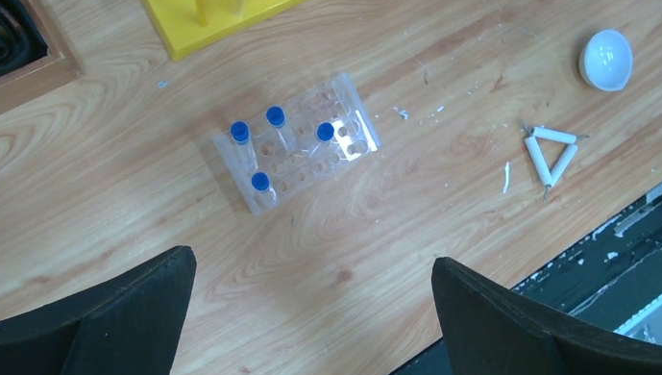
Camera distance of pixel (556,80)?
That's 47.7 centimeters.
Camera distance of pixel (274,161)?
That's 37.9 centimeters.
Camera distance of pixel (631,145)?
That's 50.4 centimeters.
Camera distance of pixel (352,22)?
That's 41.5 centimeters.
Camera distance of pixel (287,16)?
That's 39.9 centimeters.
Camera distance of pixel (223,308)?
That's 38.0 centimeters.
